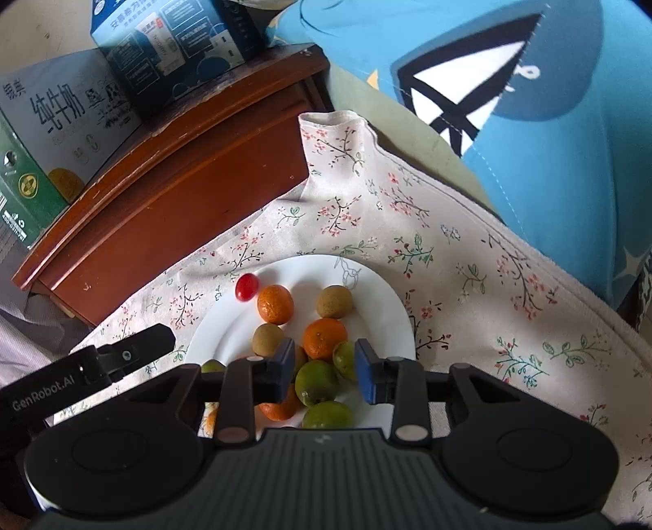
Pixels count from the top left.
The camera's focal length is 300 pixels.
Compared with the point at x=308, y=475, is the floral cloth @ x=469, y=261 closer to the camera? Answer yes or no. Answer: No.
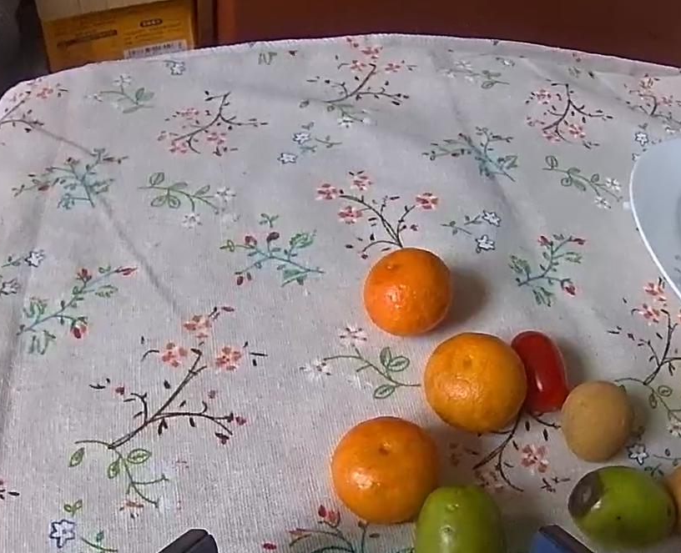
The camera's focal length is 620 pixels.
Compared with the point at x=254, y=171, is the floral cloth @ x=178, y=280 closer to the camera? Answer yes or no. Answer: Yes.
